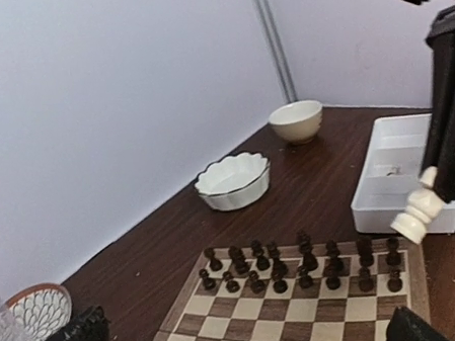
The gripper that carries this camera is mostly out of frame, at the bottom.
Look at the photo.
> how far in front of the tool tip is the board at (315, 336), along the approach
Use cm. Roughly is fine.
around 13 cm
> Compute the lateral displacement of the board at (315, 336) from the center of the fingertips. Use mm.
64 mm right
